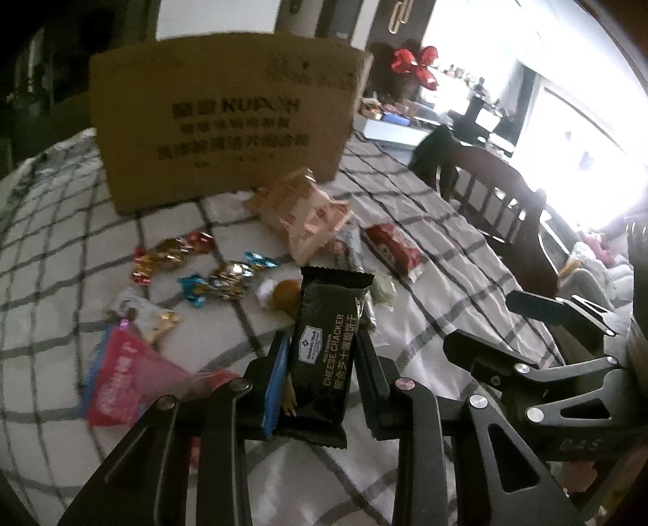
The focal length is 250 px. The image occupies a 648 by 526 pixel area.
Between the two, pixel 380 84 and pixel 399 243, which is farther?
pixel 380 84

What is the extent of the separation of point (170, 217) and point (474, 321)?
0.277 metres

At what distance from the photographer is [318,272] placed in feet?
0.443

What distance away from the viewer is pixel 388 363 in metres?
0.090

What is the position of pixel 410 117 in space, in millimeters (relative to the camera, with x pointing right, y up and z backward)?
(937, 1646, -2107)

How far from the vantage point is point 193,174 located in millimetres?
181

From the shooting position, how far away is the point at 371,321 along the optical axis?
0.481 feet

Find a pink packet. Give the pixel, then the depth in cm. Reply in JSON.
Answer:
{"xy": [121, 380], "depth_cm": 7.9}

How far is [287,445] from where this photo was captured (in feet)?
0.340

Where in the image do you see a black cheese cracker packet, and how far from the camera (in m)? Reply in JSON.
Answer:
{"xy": [326, 356], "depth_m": 0.110}

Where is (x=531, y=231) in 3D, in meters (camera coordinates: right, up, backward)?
(0.534, 0.111, -0.459)

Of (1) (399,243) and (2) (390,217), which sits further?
(2) (390,217)

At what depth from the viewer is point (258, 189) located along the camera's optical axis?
22.8 centimetres

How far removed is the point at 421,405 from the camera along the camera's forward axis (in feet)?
0.207

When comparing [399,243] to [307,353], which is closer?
[307,353]

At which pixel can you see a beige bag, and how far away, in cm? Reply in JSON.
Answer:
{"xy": [304, 214], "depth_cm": 17.4}

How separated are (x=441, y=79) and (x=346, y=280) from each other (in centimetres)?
325.2

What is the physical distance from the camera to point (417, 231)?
0.240m

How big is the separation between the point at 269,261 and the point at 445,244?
18.0cm

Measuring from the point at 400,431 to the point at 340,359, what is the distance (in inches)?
2.02
